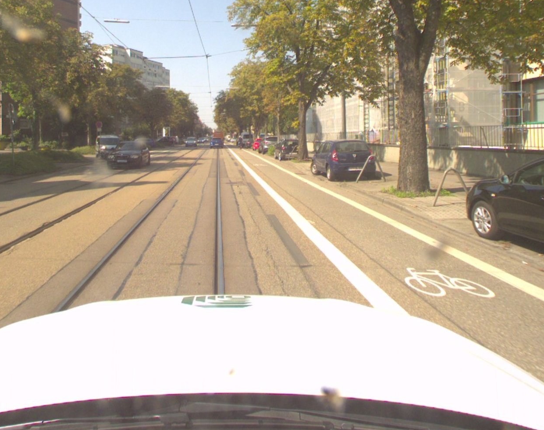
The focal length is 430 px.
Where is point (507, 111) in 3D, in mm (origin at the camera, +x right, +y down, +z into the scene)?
(14071, -6412, 27516)

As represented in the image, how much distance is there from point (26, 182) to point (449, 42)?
16.0 m

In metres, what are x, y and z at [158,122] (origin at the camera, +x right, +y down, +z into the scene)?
(-21.19, -16.58, 74.75)

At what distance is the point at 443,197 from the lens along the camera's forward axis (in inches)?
428

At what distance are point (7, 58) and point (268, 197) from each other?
59.5ft

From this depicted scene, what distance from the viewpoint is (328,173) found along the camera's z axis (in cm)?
1659

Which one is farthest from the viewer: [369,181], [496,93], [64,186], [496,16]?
[496,93]

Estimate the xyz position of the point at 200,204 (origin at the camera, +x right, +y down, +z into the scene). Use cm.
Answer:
(-176, -26, 1015)

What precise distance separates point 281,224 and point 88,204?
16.2ft

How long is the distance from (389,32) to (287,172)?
8.43 metres

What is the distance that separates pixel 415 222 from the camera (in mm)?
8809

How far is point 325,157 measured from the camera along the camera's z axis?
1672 centimetres

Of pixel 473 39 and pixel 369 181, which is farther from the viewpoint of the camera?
pixel 369 181

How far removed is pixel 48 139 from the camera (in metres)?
50.4

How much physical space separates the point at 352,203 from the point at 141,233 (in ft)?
18.7

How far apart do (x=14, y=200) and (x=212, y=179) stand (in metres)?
7.07

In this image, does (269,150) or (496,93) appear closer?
(496,93)

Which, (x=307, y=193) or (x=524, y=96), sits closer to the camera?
(x=307, y=193)

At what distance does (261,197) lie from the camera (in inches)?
443

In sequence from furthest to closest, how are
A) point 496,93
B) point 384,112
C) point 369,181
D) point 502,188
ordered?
point 384,112 → point 496,93 → point 369,181 → point 502,188

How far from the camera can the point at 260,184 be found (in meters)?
14.4

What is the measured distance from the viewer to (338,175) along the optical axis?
1658 centimetres

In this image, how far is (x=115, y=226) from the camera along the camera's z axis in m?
7.31
